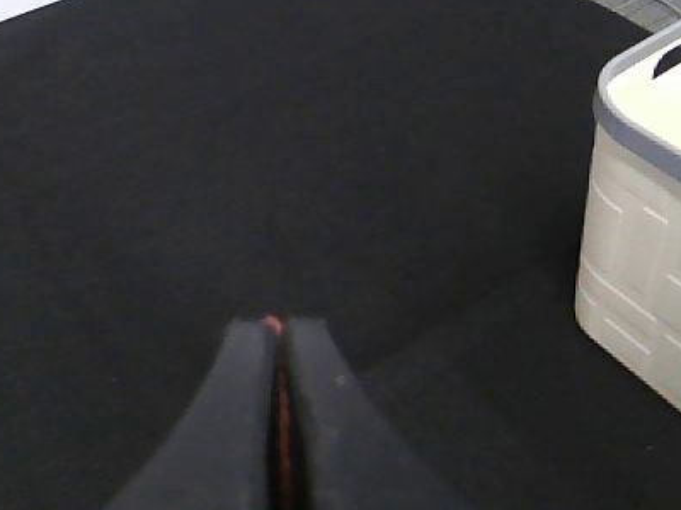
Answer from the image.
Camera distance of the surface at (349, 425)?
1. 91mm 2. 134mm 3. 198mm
1
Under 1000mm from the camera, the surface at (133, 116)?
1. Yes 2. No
1
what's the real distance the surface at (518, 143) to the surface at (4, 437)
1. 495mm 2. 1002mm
1
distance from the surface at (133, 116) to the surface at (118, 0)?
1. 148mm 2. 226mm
2
